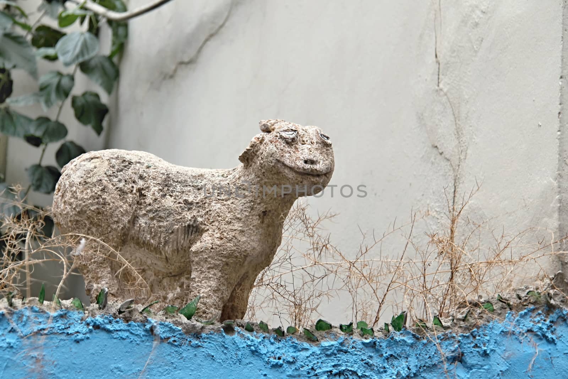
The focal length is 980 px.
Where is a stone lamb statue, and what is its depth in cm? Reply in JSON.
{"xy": [191, 215], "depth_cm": 208.2}
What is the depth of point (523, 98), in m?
2.447
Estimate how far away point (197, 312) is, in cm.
200.7
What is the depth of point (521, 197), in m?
2.424
